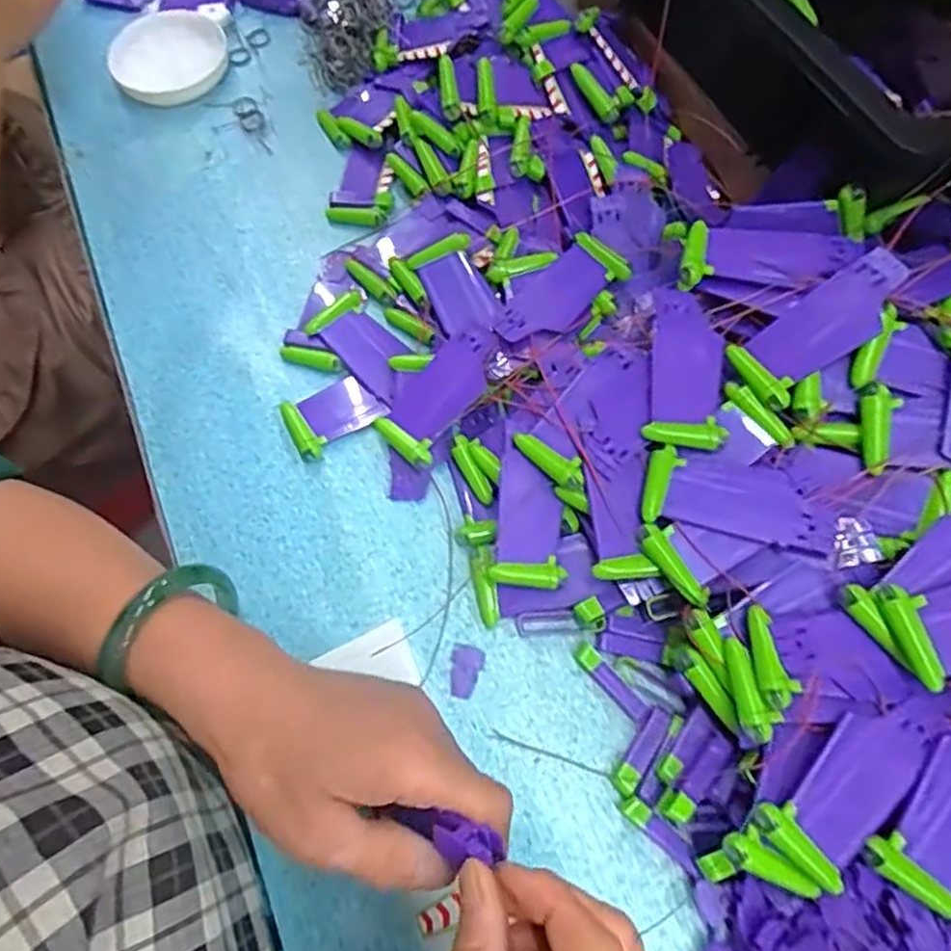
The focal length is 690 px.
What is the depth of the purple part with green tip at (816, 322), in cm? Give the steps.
Endpoints: (763, 367), (906, 267)
Actual span ≈ 8.9 cm
Span in pixels = √((906 - 763)² + (367 - 267)²) = 174 px
Depth = focal length × actual span / span in pixels = 690 × 8.9 / 174 = 35.3 cm
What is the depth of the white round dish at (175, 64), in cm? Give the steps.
Endpoints: (106, 58), (229, 58)
Actual span ≈ 9.9 cm
Span in pixels = 229 - 106 = 123 px
Depth = focal length × actual span / span in pixels = 690 × 9.9 / 123 = 55.5 cm
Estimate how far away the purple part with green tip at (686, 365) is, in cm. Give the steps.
Endpoints: (688, 292), (682, 423)
Actual span ≈ 7.1 cm
Span in pixels = √((688 - 682)² + (423 - 292)²) = 131 px
Depth = focal length × actual span / span in pixels = 690 × 7.1 / 131 = 37.4 cm
